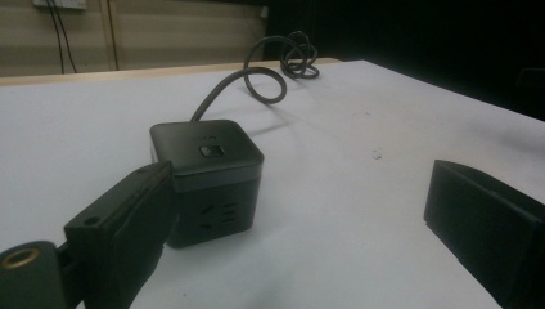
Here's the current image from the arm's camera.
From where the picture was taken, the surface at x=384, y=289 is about 175 millimetres away.
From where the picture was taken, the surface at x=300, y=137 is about 325 millimetres away.
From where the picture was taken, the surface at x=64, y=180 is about 209 millimetres away.
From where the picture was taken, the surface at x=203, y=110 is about 256 millimetres away.
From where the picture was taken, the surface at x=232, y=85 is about 425 millimetres away.
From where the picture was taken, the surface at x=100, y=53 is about 1264 millimetres away.
